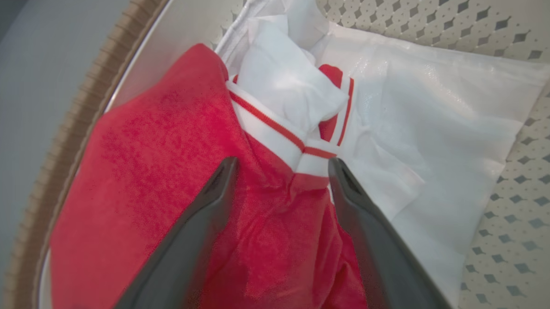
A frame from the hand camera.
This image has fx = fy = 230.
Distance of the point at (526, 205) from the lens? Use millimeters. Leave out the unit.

122

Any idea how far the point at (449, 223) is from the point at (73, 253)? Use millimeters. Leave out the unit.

222

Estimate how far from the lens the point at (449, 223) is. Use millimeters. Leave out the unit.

162

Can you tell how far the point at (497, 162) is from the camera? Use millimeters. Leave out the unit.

148

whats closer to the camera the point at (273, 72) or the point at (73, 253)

point at (73, 253)

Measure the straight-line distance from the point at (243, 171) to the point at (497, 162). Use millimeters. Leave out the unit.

174

